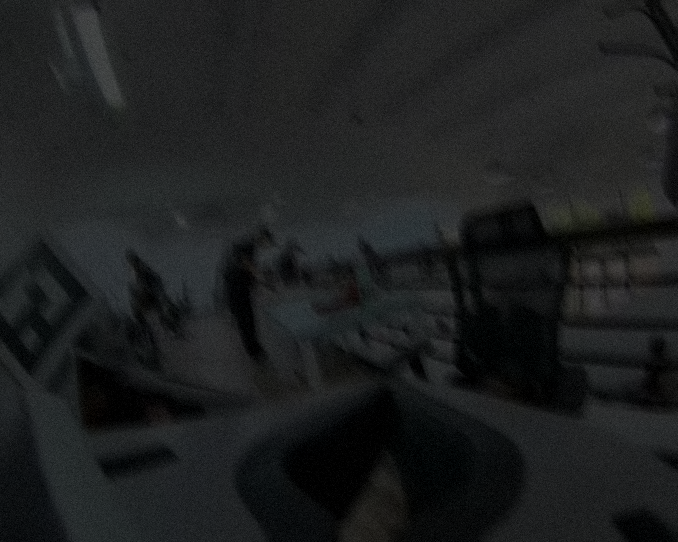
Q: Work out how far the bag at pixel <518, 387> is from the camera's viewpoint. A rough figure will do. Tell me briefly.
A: Roughly 0.6 meters.
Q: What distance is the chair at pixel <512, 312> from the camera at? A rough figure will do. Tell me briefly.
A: It's about 0.7 meters away.
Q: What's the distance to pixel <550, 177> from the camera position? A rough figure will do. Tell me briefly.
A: That's 3.9 meters.
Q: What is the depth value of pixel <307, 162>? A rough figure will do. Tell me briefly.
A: Depth: 3.7 meters.
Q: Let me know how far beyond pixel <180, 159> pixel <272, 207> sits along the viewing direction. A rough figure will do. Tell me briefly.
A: About 2.3 meters.
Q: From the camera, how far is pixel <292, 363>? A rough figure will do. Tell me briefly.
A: It's 2.5 meters away.
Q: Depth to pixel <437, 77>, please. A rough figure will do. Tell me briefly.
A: 2.7 meters, roughly.
